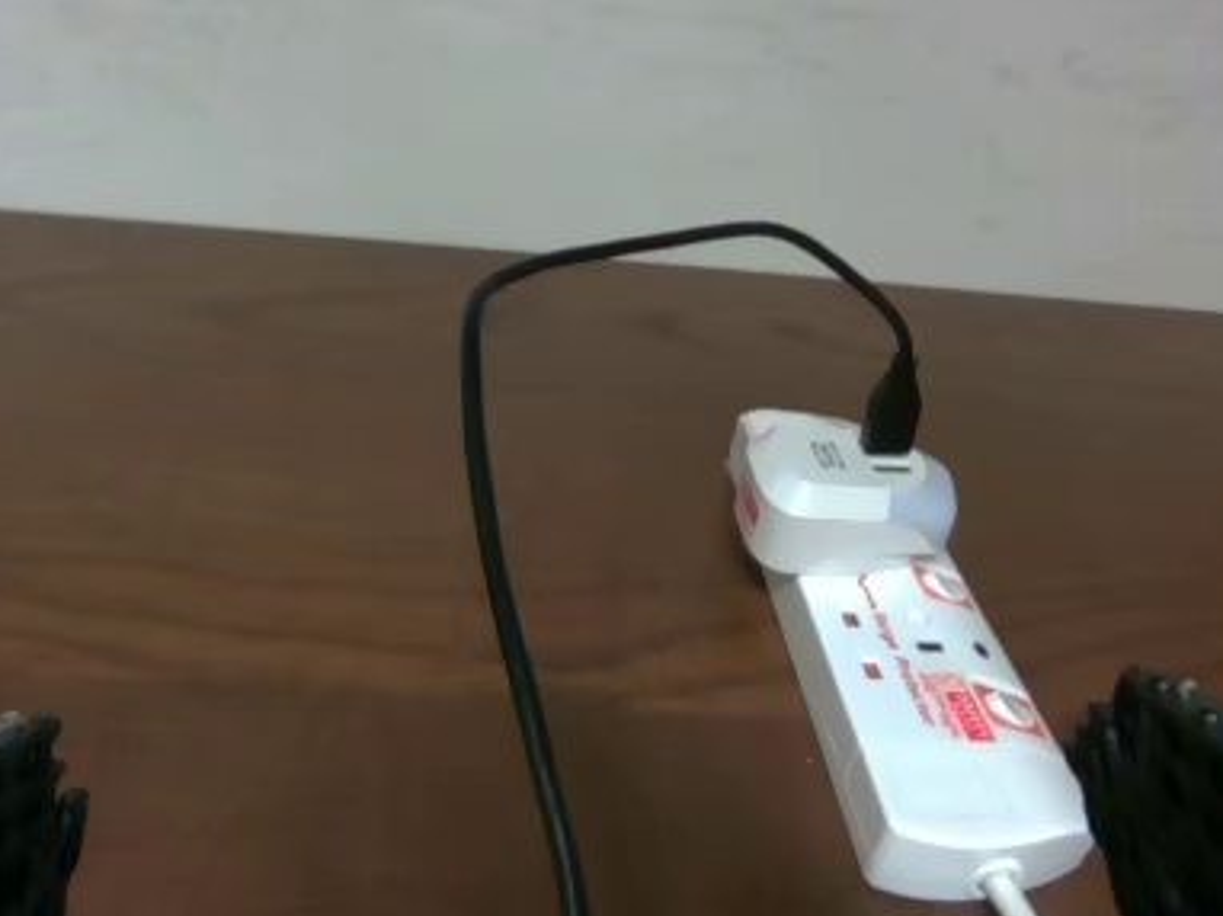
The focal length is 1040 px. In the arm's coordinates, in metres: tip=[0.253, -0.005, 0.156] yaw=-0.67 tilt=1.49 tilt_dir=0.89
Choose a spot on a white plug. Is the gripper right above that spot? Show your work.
White plug: pixel (958, 795)
Where the gripper would land: below the picture
Error right in the picture ≈ 0.122 m
Error up in the picture ≈ 0.121 m
Picture right, in the arm's axes = (cos(yaw), sin(yaw)) = (cos(-0.67), sin(-0.67)) = (0.784, -0.621)
Picture up, in the arm's axes = (-sin(yaw), cos(yaw)) = (0.621, 0.784)
Move = error right × picture right + error up × picture up = 0.122 × (0.784, -0.621) + 0.121 × (0.621, 0.784) = (0.171, 0.019) m
Goal = tip + move = (0.253, -0.005) + (0.171, 0.019) = (0.424, 0.014) m
Distance to move = √(0.171² + 0.019²) = 0.172 m
Lined up (within 0.02 m)? 0.172 ≥ 0.02, so no
